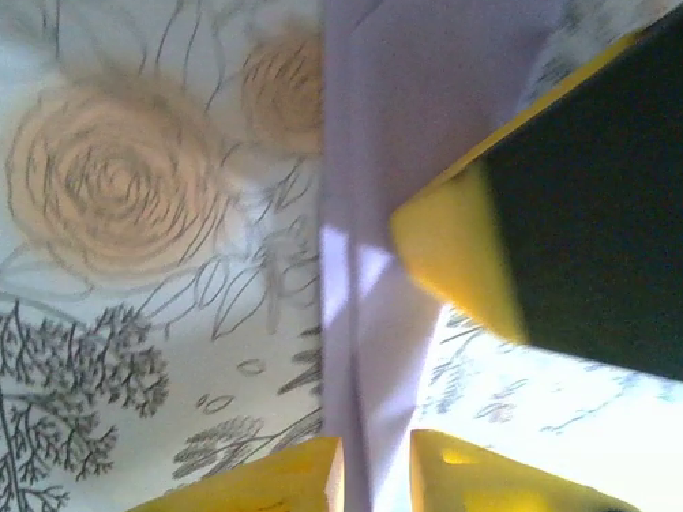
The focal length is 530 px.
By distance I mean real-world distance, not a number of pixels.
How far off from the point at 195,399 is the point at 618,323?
3.29 inches

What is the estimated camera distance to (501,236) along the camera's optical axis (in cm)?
9.0

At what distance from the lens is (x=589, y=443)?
15.8 cm

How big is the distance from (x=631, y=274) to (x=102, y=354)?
0.320 ft

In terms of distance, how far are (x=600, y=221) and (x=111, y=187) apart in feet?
0.291

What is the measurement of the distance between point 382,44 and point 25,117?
0.076 m

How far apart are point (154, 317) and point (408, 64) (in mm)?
82

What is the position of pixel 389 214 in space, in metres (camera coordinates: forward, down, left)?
(0.128, -0.010, -0.012)

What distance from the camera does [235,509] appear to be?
7.2 cm

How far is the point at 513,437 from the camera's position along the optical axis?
147 mm

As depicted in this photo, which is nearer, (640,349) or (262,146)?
(640,349)

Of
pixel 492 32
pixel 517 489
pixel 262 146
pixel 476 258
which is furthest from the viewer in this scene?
pixel 492 32

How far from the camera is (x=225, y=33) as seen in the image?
0.111m

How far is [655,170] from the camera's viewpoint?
0.249 feet

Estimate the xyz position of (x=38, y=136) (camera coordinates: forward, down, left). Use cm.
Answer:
(10.0, -2.2, 5.5)

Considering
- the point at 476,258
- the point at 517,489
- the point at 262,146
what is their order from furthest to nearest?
the point at 262,146, the point at 476,258, the point at 517,489

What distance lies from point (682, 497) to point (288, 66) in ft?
0.631

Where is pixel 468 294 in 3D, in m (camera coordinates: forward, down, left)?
(0.102, 0.008, -0.025)

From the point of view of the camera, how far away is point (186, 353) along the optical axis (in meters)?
0.112

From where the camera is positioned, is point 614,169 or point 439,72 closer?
point 614,169

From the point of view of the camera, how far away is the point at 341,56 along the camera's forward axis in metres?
0.121

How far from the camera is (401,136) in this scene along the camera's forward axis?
128 mm
